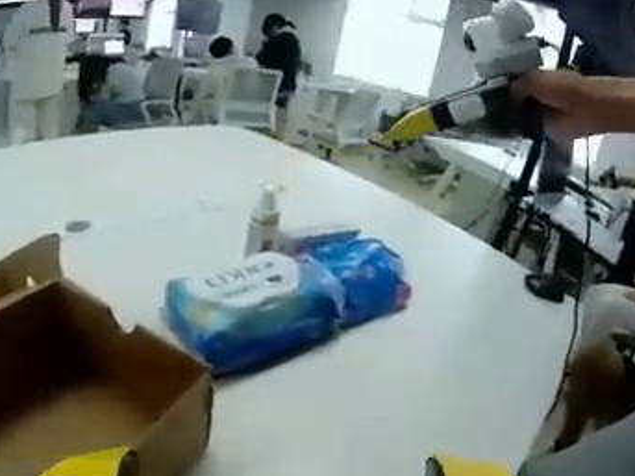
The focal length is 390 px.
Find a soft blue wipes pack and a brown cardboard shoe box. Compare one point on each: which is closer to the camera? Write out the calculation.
Soft blue wipes pack: pixel (261, 310), depth ≈ 33.8 cm
Brown cardboard shoe box: pixel (47, 360), depth ≈ 28.4 cm
Compare the depths: 28.4 < 33.8
Closer to the camera: brown cardboard shoe box
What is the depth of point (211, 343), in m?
0.320
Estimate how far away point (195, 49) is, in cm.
336.4
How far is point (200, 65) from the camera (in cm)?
327.3
